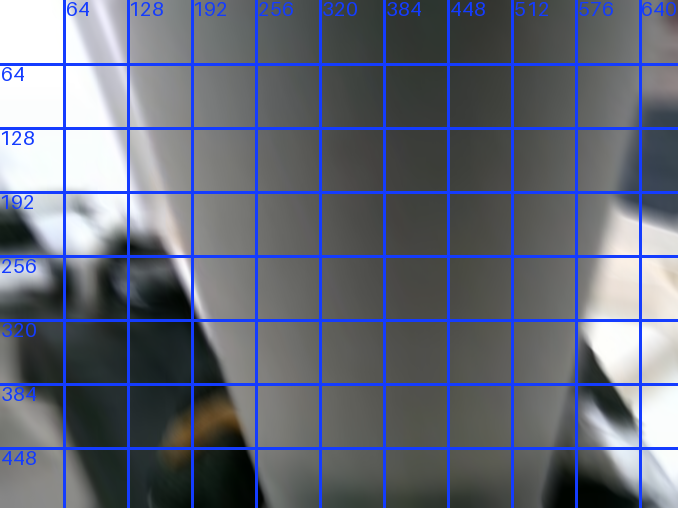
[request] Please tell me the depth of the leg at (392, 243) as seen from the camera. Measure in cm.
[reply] 4.2cm
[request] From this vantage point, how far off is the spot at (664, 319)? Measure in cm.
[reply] 28.0cm
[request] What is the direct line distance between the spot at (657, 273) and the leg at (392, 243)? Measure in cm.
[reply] 35.1cm
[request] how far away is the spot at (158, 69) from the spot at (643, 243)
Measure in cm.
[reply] 39.2cm
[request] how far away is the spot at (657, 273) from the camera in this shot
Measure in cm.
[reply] 31.1cm
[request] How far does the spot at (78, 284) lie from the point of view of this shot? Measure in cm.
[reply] 37.2cm
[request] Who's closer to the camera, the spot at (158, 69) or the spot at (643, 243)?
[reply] The spot at (158, 69)
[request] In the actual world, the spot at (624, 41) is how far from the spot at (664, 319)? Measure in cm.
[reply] 31.2cm
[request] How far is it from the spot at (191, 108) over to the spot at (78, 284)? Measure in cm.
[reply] 39.7cm
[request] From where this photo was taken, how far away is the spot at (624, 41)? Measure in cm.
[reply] 3.8cm
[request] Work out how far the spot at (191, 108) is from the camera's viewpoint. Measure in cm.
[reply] 4.3cm
